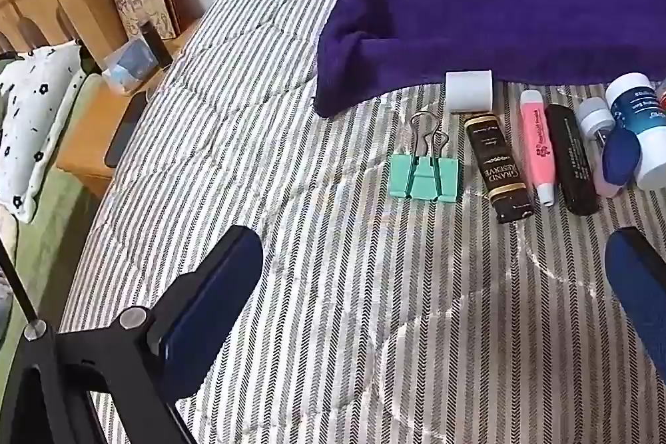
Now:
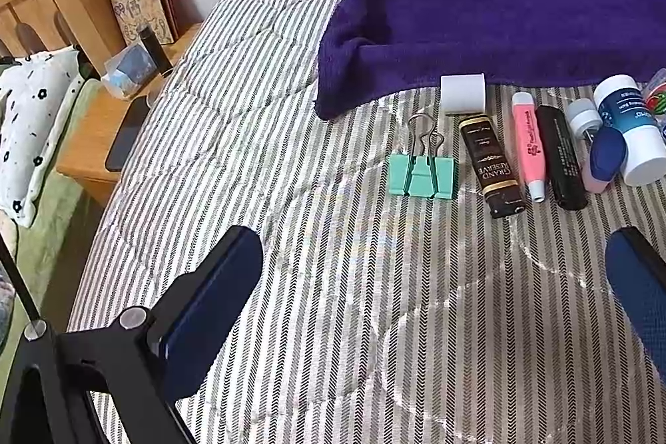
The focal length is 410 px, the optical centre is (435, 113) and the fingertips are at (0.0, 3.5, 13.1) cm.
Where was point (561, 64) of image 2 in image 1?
[571, 62]
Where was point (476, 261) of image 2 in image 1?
[481, 269]
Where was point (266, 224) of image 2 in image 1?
[261, 226]
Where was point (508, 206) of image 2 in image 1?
[515, 211]
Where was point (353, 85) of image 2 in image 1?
[354, 81]
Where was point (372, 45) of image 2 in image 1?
[374, 40]
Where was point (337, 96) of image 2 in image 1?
[337, 93]
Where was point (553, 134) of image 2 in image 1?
[563, 134]
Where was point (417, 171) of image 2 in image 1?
[419, 172]
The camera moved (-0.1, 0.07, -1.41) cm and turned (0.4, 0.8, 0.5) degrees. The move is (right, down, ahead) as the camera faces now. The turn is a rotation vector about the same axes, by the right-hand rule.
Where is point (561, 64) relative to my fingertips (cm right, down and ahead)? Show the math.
Same point in image 1: (571, 62)
Lens distortion: small
Corrected for the turn = (571, 62) rotated by (-0.4, -0.8, -0.5) degrees = (564, 64)
Disparity in x = 564 - 561 = 3 px, too small to triangulate
Estimated depth ~ 30.1 cm
Right of the camera ~ 9.6 cm
Down from the camera ~ -3.7 cm
Offset = (right, down, depth) - fingertips = (9.6, -3.7, 30.1) - (0.0, 3.5, 13.1) = (9.6, -7.2, 17.0) cm
Between the fingers? no
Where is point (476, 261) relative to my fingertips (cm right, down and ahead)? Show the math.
Same point in image 1: (481, 269)
Lens distortion: too large to triangulate
Estimated depth ~ 22.6 cm
Right of the camera ~ 2.4 cm
Down from the camera ~ 8.6 cm
Offset = (right, down, depth) - fingertips = (2.4, 8.6, 22.6) - (0.0, 3.5, 13.1) = (2.4, 5.1, 9.5) cm
Between the fingers? no
